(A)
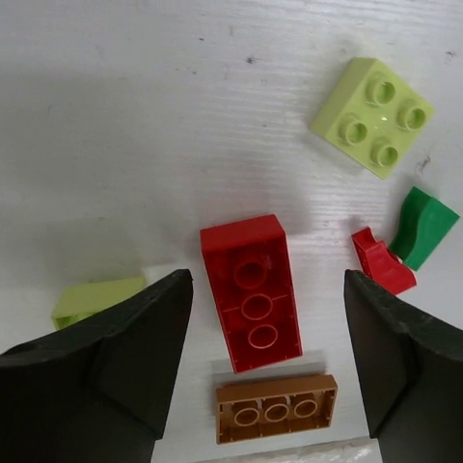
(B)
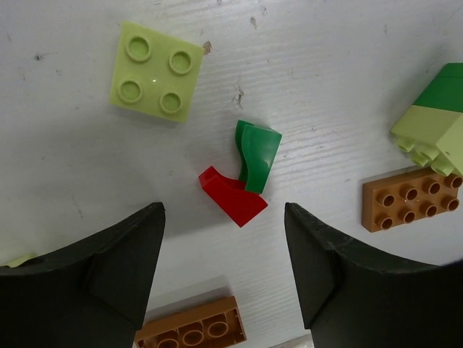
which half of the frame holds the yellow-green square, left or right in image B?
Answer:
Left.
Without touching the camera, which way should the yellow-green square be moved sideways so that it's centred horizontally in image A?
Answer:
Left.
